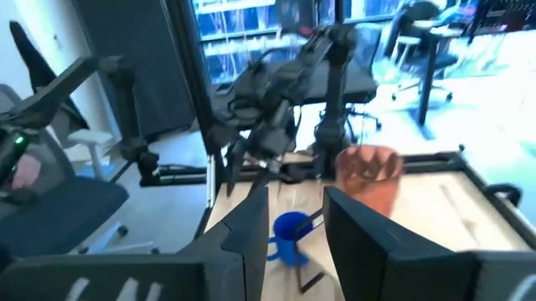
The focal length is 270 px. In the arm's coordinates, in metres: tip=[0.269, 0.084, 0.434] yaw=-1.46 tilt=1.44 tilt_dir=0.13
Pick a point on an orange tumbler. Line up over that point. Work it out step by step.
Orange tumbler: pixel (369, 164)
Where the gripper would land: below the picture
Offset right in the picture ≈ 0.110 m
Offset up in the picture ≈ 0.254 m
Picture right, in the arm's axes = (cos(yaw), sin(yaw)) = (cos(-1.46), sin(-1.46)) = (0.111, -0.994)
Picture up, in the arm's axes = (-sin(yaw), cos(yaw)) = (0.994, 0.111)
Move = offset right * picture right + offset up * picture up = 0.110 * (0.111, -0.994) + 0.254 * (0.994, 0.111) = (0.265, -0.081) m
Target = tip + move = (0.269, 0.084) + (0.265, -0.081) = (0.534, 0.003) m
Distance to move = sqrt(0.265^2 + (-0.081)^2) = 0.277 m
Lined up already (within 0.02 m)? 0.277 >= 0.02, so no
